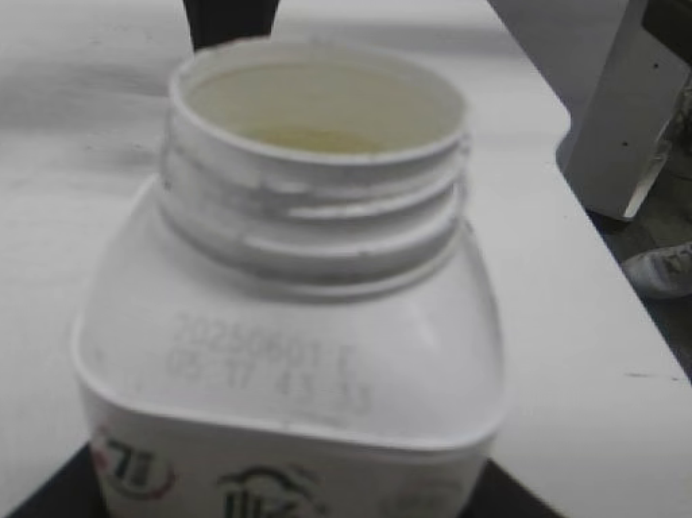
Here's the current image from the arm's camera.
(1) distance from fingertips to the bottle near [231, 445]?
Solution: About 46 mm straight-line.
